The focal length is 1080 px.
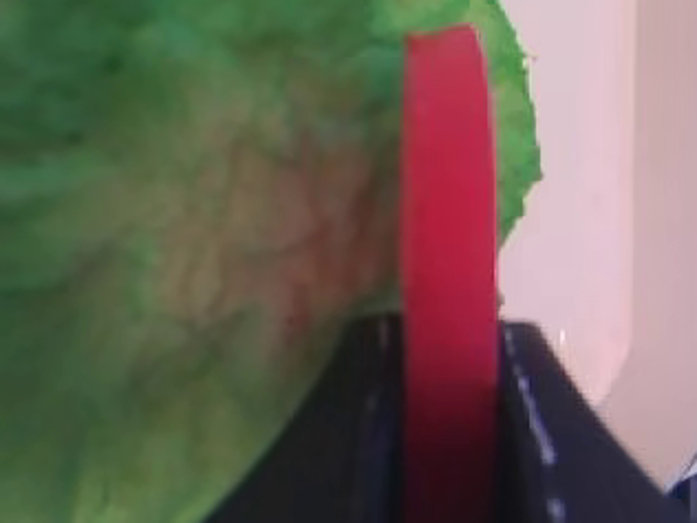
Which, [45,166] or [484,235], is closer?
[484,235]

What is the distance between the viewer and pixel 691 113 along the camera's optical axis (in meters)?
0.24

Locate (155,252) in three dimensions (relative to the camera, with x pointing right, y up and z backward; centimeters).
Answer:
(-2.6, 0.1, -15.0)

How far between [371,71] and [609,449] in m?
0.09

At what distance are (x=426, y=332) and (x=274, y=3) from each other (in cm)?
6.6

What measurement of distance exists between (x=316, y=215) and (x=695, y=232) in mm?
126

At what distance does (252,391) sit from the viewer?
0.17 m

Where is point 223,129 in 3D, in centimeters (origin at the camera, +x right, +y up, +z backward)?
(-1.7, 1.8, -15.0)

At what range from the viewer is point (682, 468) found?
0.27 meters

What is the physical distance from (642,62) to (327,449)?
0.579ft

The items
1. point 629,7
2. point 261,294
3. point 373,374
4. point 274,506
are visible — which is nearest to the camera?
point 274,506

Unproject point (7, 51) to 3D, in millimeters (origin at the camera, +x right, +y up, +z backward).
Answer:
(-39, 24, -128)

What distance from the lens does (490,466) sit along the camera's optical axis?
99 mm

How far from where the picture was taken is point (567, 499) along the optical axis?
0.08m

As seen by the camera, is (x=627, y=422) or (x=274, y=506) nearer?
(x=274, y=506)

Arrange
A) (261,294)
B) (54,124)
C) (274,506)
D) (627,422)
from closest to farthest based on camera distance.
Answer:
(274,506) → (54,124) → (261,294) → (627,422)

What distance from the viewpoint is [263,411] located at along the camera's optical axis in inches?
6.81

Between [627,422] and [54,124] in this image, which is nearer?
[54,124]

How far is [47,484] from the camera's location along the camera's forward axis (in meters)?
0.15

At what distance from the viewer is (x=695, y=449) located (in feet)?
0.89

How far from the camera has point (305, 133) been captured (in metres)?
0.16

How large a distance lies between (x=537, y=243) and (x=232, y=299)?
0.326ft

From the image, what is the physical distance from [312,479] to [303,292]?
8.3cm
